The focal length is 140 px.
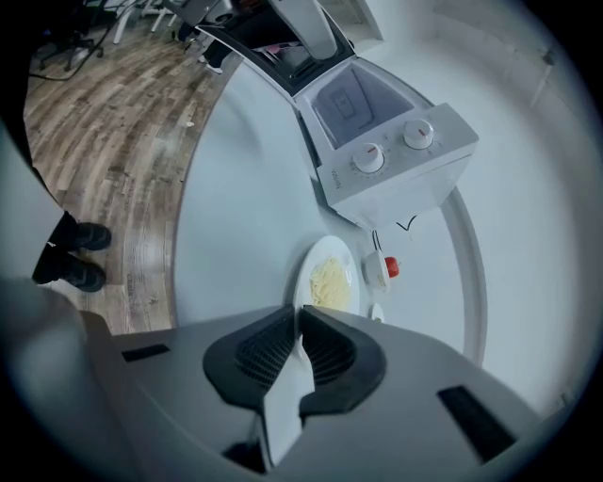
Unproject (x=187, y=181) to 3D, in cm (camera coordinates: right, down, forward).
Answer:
(-7.9, -4.0, 8.1)

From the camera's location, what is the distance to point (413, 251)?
1.04 m

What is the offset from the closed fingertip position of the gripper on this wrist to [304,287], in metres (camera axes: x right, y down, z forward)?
(0.012, -0.006, 0.023)

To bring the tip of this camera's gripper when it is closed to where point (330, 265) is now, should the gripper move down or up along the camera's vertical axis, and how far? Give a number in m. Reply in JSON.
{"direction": "up", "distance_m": 0.022}

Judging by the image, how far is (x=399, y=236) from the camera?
1.12 m

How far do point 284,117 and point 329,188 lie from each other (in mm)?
216

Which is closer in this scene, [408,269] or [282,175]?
[282,175]

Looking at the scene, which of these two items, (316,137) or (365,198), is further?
(316,137)

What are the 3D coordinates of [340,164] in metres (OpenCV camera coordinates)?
(0.064, -0.114, 0.202)

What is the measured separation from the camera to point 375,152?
0.15 metres

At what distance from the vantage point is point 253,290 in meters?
0.10

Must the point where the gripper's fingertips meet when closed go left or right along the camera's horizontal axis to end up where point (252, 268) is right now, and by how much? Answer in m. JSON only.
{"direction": "left", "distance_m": 0.028}

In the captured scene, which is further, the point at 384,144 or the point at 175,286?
the point at 384,144

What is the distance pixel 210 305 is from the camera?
0.238ft

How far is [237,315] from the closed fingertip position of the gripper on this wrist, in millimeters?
41

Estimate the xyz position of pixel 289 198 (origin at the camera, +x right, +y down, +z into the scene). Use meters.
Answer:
(-0.012, -0.049, 0.172)

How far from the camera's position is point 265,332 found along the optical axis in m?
0.07

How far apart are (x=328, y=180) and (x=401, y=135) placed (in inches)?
5.01

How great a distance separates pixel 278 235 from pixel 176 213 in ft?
0.28

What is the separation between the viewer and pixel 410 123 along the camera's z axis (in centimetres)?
12.4

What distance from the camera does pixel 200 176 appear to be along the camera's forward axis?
9.0cm

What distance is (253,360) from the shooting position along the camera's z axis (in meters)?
0.06

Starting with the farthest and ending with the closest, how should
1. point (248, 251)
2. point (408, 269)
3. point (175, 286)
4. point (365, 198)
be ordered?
point (408, 269) > point (365, 198) > point (248, 251) > point (175, 286)

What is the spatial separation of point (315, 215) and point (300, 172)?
0.249 ft

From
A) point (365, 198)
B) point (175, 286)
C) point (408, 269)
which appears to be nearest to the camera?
point (175, 286)

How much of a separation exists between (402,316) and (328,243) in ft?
4.73

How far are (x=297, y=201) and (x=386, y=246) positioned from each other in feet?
4.24
